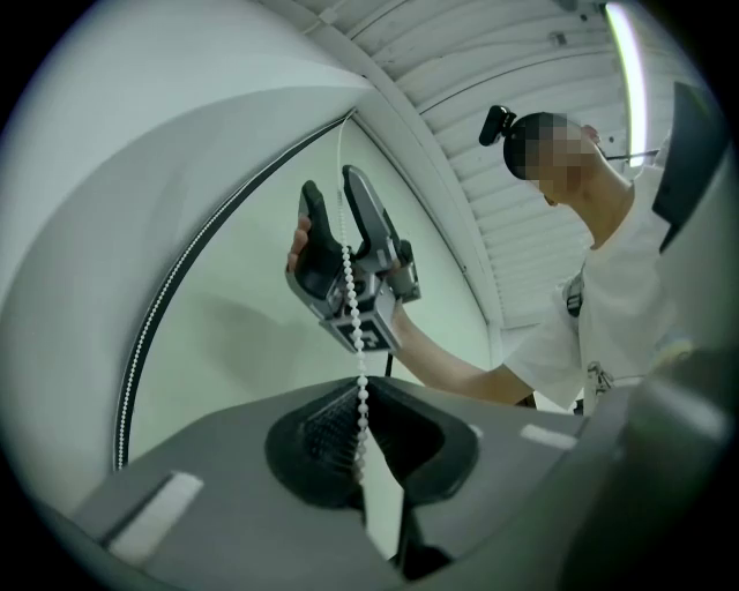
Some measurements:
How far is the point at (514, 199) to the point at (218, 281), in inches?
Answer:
Close to 79.3 in.
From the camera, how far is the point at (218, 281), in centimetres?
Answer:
21.8 cm, roughly.
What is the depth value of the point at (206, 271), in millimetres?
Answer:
Roughly 206 mm.
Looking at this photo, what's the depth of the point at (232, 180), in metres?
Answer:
Close to 0.248 m.
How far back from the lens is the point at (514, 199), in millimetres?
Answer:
Around 1173 mm.
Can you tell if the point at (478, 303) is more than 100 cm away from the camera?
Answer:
Yes
